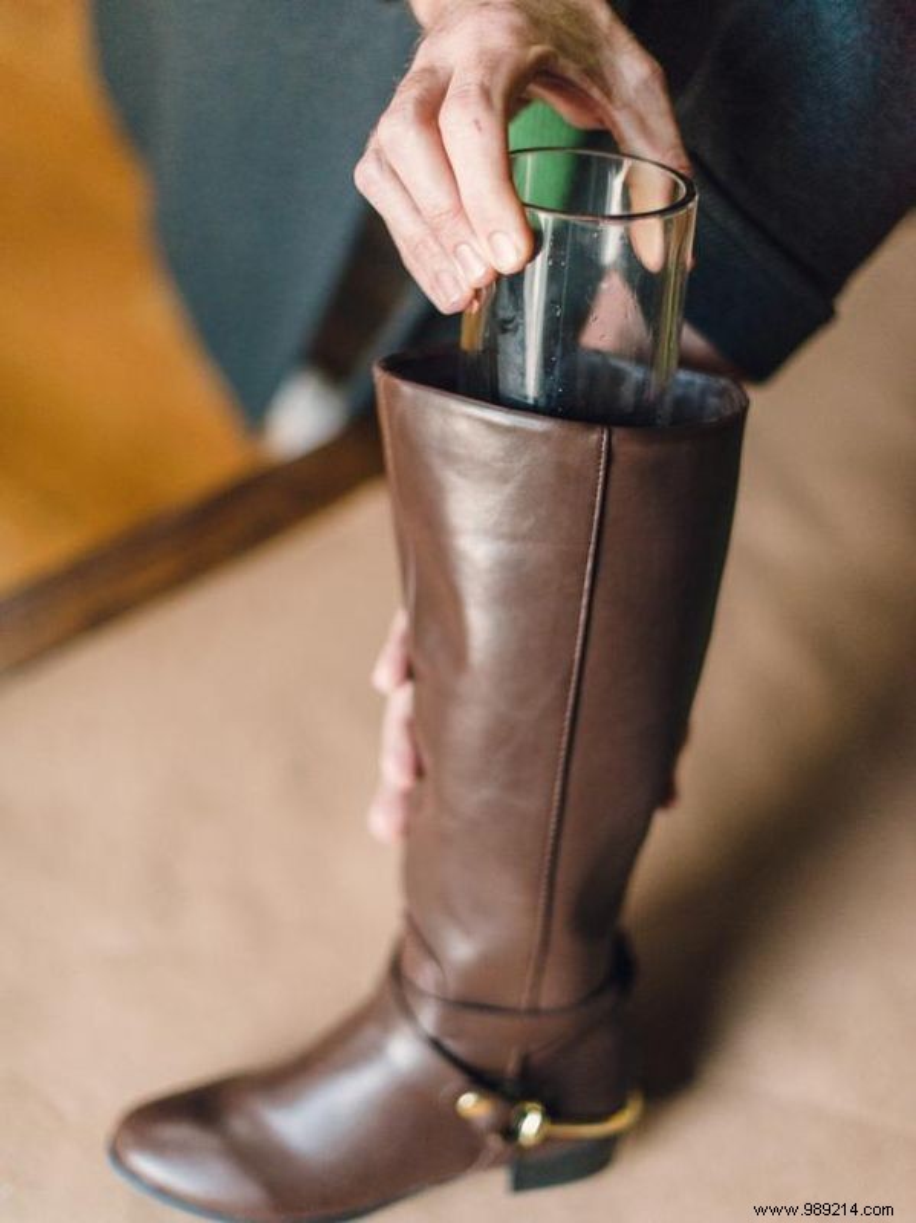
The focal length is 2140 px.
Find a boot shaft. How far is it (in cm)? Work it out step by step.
Location: (546, 665)
Endpoints: (509, 1005), (569, 422)
Span in the image = √((569 − 509)² + (1005 − 422)²) = 586 px
Physical span ≈ 26.6 cm
Distance = focal length × physical span / span in the image = 2140 × 26.6 / 586 = 97.1 cm
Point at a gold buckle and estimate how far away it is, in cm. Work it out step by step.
Location: (546, 1127)
Endpoints: (458, 1113), (635, 1124)
Span in the image = √((635 − 458)² + (1124 − 1113)²) = 177 px
Physical span ≈ 8.9 cm
Distance = focal length × physical span / span in the image = 2140 × 8.9 / 177 = 107.6 cm
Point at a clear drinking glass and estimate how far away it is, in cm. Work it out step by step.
Location: (587, 292)
Endpoints: (551, 415), (630, 158)
Span in the image = √((630 − 551)² + (415 − 158)²) = 269 px
Physical span ≈ 11.8 cm
Distance = focal length × physical span / span in the image = 2140 × 11.8 / 269 = 93.9 cm
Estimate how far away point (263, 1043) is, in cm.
118.9
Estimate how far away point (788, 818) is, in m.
1.36
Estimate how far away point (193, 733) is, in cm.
141.9
